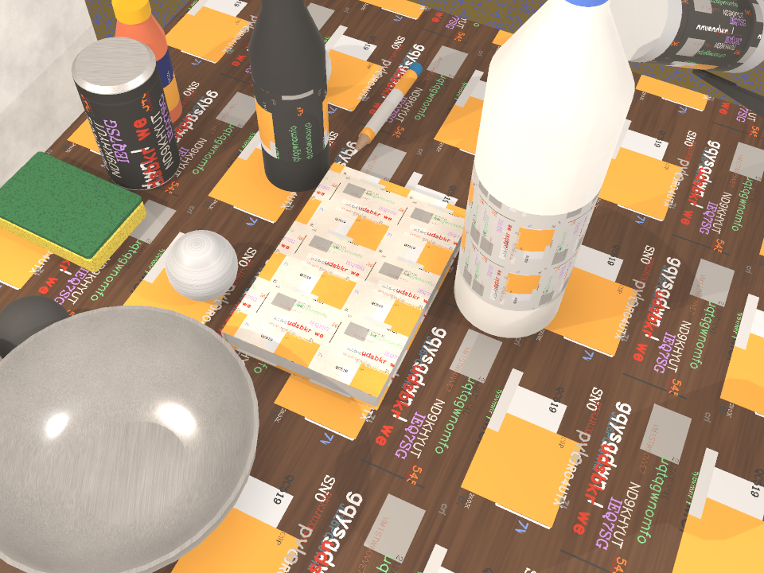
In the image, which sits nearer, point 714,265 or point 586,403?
point 586,403

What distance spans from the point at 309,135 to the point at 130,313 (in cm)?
21.4

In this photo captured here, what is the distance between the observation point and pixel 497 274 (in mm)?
619

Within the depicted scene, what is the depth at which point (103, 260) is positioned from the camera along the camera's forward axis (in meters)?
0.71

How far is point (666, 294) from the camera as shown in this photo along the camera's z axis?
0.71m

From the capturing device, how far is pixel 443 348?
0.68 metres

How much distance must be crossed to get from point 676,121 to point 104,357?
0.57 metres

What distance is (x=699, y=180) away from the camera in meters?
0.78

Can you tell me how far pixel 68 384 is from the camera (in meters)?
0.62

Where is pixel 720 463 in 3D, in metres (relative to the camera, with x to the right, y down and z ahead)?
(0.248, 0.130, 0.625)

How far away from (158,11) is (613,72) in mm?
1703

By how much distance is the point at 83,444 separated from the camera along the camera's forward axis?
618 millimetres

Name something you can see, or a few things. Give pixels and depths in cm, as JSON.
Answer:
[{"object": "ball", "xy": [201, 265], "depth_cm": 65.3}, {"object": "sponge", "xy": [68, 211], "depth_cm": 71.3}]

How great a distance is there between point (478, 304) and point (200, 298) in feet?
0.71

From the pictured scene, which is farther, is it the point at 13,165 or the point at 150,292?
the point at 13,165

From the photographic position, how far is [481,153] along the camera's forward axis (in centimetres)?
55.3

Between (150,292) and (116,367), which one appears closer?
(116,367)

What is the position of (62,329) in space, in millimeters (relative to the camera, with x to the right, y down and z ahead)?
(-225, 30, 599)
